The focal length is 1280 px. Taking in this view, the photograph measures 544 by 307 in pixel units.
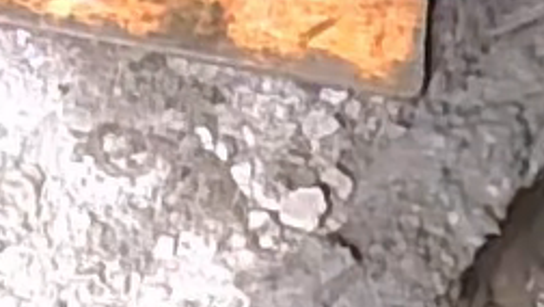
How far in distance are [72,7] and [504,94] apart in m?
0.233

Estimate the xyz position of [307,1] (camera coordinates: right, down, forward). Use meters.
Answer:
(0.018, -0.079, 0.660)

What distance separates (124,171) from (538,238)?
0.662 feet

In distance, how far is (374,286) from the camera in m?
0.488

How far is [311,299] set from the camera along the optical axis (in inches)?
19.09

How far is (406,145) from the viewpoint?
0.517m

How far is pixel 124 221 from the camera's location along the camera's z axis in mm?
618

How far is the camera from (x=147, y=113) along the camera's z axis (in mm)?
649

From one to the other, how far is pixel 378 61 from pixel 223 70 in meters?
0.080

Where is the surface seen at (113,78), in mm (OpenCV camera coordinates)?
(-82, -38, 656)

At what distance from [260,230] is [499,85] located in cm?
14.4

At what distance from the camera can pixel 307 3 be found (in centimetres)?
65.9

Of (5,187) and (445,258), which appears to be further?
(5,187)

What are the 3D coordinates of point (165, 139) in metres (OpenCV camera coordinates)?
(-0.054, -0.007, 0.644)

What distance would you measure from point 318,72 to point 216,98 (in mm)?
53

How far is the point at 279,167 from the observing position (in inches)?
24.88

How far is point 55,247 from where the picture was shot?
60.9cm

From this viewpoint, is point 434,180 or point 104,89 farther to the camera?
point 104,89

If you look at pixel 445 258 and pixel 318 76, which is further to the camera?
pixel 318 76

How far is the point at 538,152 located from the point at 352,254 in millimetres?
88

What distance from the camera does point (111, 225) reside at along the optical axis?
616 millimetres
